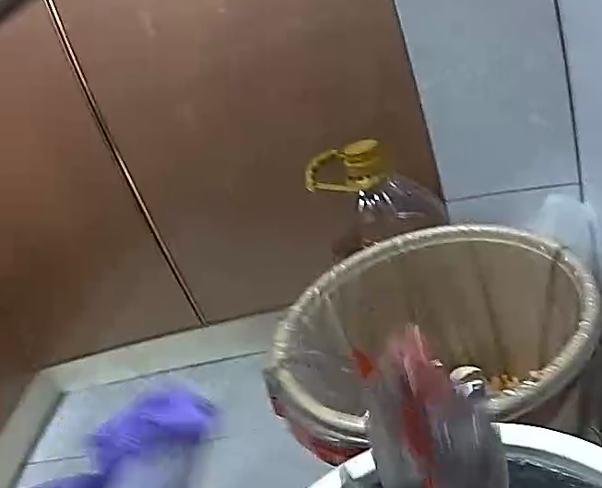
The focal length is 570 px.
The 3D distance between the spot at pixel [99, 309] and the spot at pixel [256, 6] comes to 605 mm.
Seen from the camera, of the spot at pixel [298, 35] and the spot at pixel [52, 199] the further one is the spot at pixel [52, 199].
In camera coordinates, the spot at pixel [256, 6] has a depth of 691 mm.
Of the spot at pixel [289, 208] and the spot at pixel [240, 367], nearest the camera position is the spot at pixel [289, 208].
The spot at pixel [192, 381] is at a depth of 1003 mm.
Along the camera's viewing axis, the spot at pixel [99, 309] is 1014 mm out.
